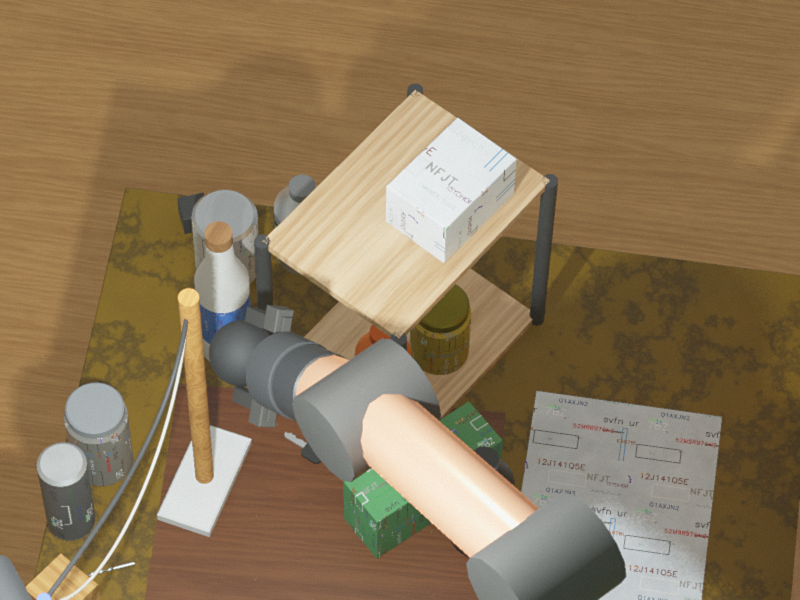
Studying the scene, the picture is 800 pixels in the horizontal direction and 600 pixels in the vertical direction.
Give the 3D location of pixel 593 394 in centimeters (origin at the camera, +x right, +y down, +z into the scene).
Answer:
(21.8, 10.7, 342.4)

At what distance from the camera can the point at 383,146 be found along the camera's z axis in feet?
10.669

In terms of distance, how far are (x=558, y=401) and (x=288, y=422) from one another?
30.5 cm

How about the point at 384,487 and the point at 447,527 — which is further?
the point at 384,487

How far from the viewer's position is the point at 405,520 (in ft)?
10.764

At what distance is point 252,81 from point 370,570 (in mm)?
1346

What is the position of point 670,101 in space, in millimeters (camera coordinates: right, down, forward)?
(399, -293, 4474)

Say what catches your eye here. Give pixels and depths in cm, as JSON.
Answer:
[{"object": "box", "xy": [450, 190], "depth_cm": 314.2}, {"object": "bottle", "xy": [220, 283], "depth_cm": 330.4}]

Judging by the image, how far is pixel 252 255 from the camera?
3.448m

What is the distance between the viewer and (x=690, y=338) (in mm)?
3464

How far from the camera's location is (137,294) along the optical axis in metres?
3.486

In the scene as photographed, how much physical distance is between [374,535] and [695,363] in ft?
1.452

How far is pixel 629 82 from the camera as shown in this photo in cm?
449.1

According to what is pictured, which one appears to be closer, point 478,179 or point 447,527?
point 447,527

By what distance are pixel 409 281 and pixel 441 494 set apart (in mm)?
501

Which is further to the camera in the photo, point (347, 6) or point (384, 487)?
point (347, 6)

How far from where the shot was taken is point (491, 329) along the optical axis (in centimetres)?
345.4

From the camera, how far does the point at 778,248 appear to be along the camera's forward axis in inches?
170.92
